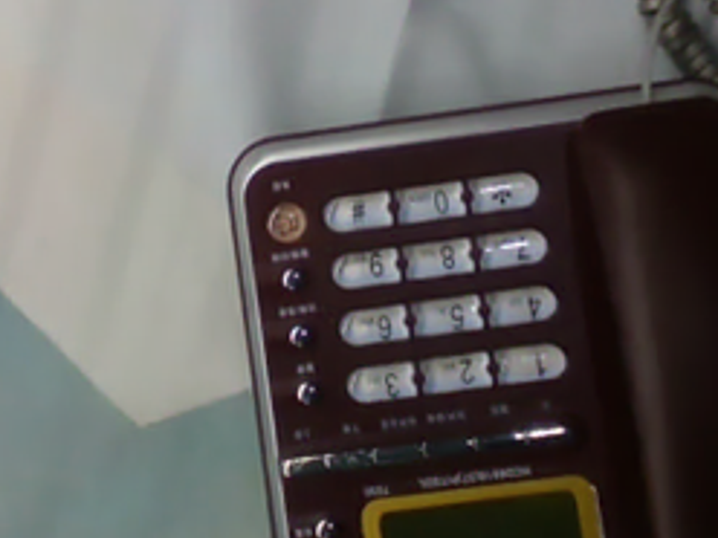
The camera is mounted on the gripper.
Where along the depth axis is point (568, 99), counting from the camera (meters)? 0.423 meters
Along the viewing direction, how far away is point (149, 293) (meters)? 0.447 meters
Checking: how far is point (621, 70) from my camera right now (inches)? 17.6 inches
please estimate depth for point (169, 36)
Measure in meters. 0.437 meters
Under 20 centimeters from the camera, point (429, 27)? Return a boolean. false
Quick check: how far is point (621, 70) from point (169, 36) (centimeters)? 15.3 centimeters
